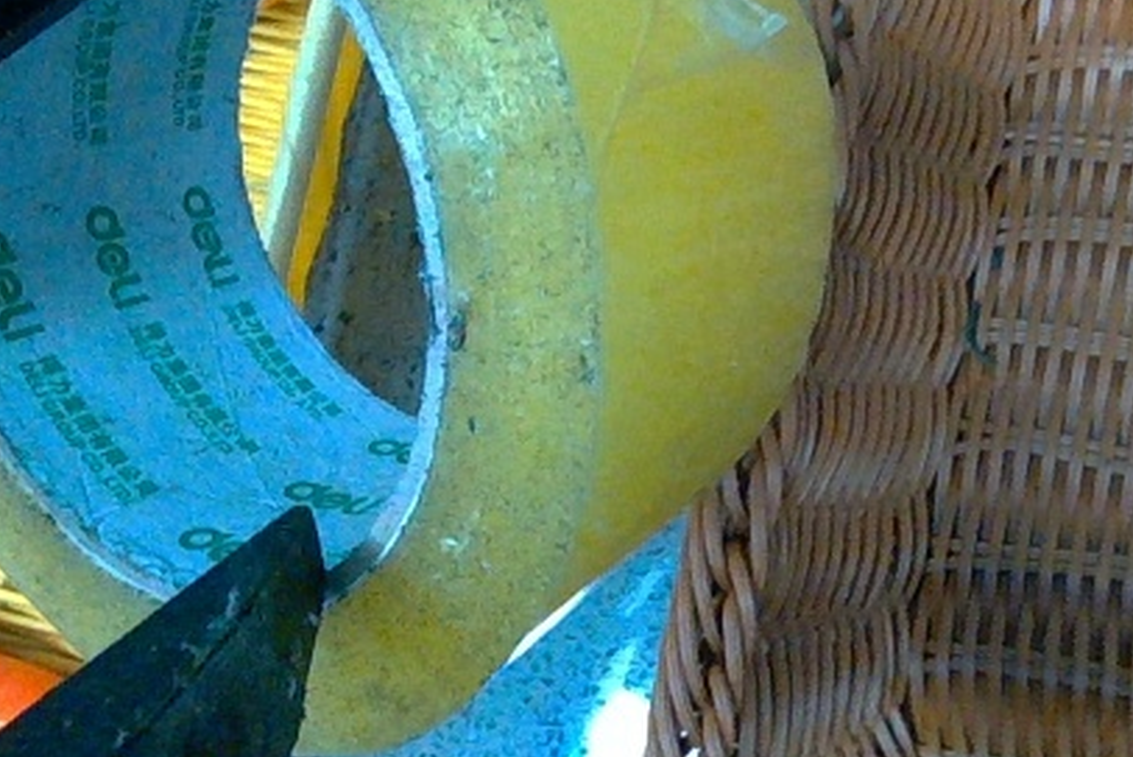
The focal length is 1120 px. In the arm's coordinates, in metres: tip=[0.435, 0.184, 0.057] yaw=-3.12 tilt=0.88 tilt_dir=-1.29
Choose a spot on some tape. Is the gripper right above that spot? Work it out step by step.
Tape: at (590, 138)
Where the gripper would land: (910, 603)
Offset right in the picture ≈ -0.005 m
Offset up in the picture ≈ 0.026 m
Picture right, in the arm's axes = (cos(yaw), sin(yaw)) = (cos(-3.12), sin(-3.12)) = (-1.000, -0.022)
Picture up, in the arm's axes = (-sin(yaw), cos(yaw)) = (0.022, -1.000)
Move = offset right · picture right + offset up · picture up = -0.005 · (-1.000, -0.022) + 0.026 · (0.022, -1.000) = (0.006, -0.026) m
Goal = tip + move = (0.435, 0.184) + (0.006, -0.026) = (0.441, 0.158) m
Distance to move = √(0.006² + (-0.026)²) = 0.027 m
Lined up (within 0.02 m)? 0.027 ≥ 0.02, so no
